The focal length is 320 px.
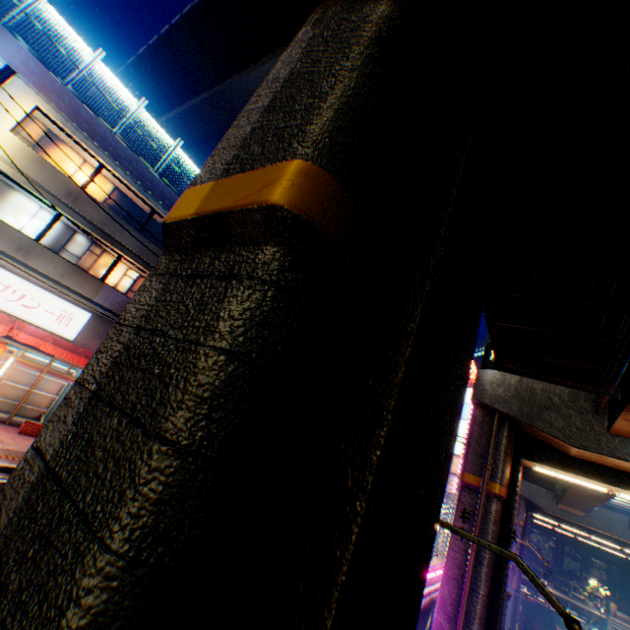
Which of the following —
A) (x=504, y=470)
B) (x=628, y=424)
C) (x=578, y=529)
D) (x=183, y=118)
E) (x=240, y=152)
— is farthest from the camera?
(x=578, y=529)

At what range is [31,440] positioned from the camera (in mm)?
12047

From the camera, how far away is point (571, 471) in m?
11.4

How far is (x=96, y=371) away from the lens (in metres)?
1.85

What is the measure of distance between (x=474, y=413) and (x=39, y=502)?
14.5 m

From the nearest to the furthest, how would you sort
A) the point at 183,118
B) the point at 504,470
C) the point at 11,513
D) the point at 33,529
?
the point at 33,529 → the point at 11,513 → the point at 504,470 → the point at 183,118

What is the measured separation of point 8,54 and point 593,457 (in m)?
25.5

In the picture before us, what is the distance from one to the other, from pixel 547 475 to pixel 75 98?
1669 inches

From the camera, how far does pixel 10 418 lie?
12.7 m

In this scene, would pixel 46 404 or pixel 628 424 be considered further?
pixel 46 404

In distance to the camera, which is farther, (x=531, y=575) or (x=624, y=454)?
(x=624, y=454)

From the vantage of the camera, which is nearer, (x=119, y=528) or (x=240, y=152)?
(x=119, y=528)

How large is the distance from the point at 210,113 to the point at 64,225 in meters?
17.6

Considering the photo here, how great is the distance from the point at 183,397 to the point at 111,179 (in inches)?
725

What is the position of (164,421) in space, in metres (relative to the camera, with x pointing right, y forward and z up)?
(-0.63, 1.32, -0.45)

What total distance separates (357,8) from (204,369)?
3108 millimetres

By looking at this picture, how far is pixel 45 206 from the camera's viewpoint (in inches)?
532

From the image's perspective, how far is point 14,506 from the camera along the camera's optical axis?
1.55m

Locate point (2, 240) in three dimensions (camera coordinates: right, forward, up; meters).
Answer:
(-11.88, 11.98, 2.83)

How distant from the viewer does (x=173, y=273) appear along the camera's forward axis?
202 centimetres

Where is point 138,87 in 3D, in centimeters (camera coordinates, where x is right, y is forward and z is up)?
(-1619, 2886, 2088)

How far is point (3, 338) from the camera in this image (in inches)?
486

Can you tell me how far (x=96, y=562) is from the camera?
1.12 m
